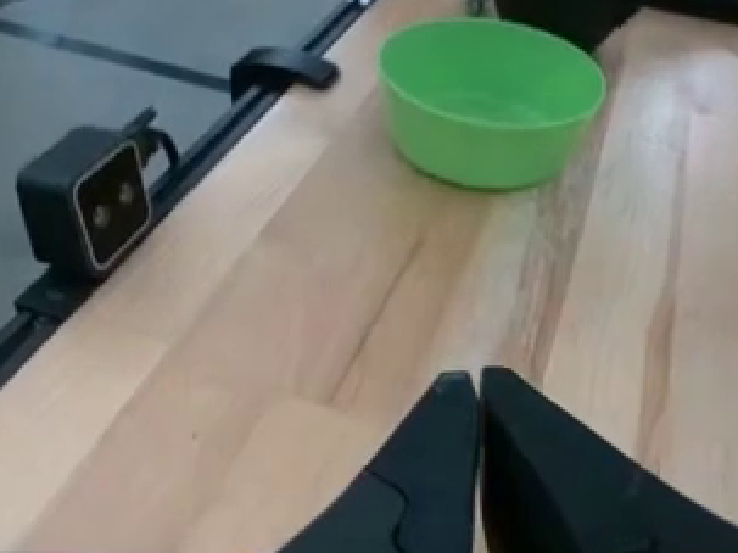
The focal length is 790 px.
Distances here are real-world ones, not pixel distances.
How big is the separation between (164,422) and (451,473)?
22.0cm

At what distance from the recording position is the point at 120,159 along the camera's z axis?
0.308 m

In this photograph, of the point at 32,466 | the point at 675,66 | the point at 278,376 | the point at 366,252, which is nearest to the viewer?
the point at 32,466

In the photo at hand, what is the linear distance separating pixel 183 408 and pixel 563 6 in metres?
0.340

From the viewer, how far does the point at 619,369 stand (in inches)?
12.22

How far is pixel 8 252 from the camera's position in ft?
4.622

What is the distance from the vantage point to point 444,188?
38.9 cm

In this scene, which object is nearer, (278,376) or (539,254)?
(278,376)

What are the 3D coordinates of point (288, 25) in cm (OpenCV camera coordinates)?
(-21.7, -68.0, 212.1)

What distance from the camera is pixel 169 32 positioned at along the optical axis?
2049 mm

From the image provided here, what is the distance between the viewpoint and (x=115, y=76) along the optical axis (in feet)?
6.167

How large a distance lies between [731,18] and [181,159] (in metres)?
0.420

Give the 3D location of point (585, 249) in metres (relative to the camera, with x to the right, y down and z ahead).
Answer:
(0.101, -0.013, 0.364)

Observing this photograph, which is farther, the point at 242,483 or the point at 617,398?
the point at 617,398

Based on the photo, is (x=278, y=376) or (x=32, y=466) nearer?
(x=32, y=466)

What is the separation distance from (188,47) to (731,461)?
1929 millimetres

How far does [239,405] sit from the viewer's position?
28.3 centimetres

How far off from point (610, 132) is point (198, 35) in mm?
1804

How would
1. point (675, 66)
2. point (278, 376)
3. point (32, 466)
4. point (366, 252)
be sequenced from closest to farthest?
1. point (32, 466)
2. point (278, 376)
3. point (366, 252)
4. point (675, 66)

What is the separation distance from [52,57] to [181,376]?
1.880 m

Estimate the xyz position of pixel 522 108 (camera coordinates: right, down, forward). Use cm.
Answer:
(8.6, -9.4, 43.6)

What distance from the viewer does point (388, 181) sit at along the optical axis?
39.1 centimetres

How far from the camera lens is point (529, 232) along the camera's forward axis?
0.370 m
